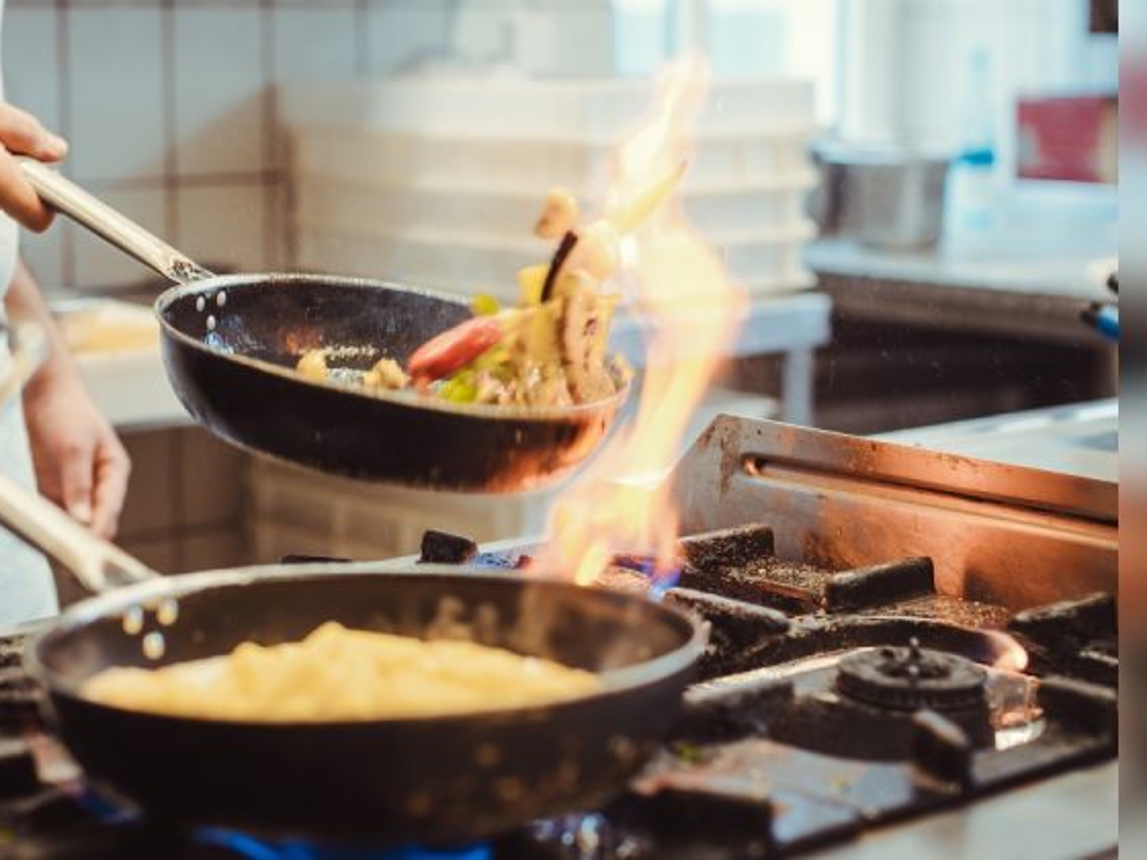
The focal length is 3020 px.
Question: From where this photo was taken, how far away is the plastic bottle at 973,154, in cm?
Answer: 407.7

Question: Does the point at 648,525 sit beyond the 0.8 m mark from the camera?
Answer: yes

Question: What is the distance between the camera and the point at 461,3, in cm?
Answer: 364.5

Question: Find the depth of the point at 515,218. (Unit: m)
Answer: 3.051

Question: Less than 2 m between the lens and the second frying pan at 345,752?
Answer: yes

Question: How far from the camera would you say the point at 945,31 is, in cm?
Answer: 447.7

